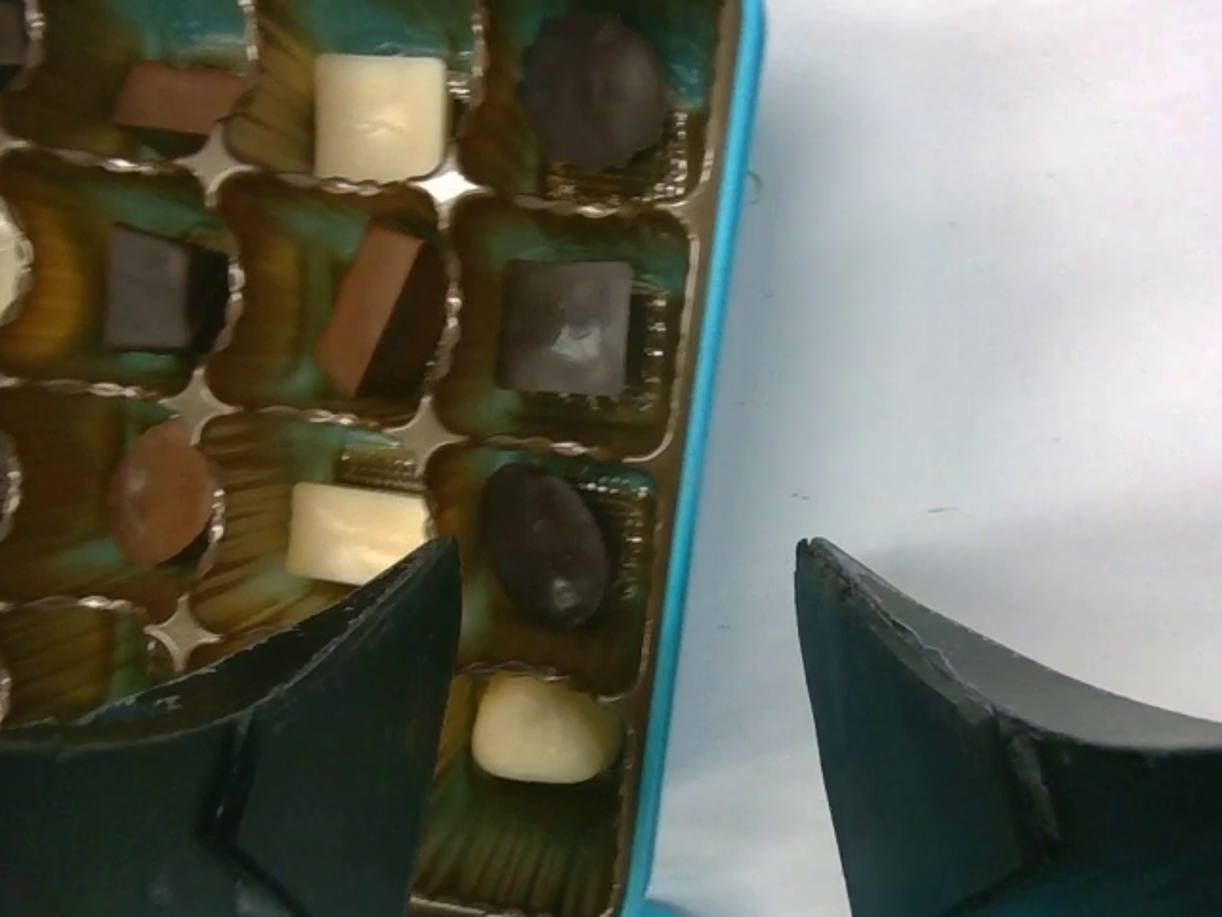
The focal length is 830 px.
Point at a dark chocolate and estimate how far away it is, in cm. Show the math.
Position in the image: (539, 526)
Opposite edges: (492, 561), (599, 526)
Apparent size = sqrt((599 - 492)**2 + (561 - 526)**2) = 113 px
Actual size ~ 2.3 cm
Depth = focal length * actual size / apparent size = 830 * 2.3 / 113 = 16.9 cm
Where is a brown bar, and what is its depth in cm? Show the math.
Position in the image: (382, 266)
Opposite edges: (332, 379), (395, 231)
Apparent size = sqrt((395 - 332)**2 + (379 - 231)**2) = 161 px
Actual size ~ 3.2 cm
Depth = focal length * actual size / apparent size = 830 * 3.2 / 161 = 16.5 cm
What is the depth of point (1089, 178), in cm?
17.7
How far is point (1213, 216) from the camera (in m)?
0.176
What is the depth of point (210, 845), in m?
0.062
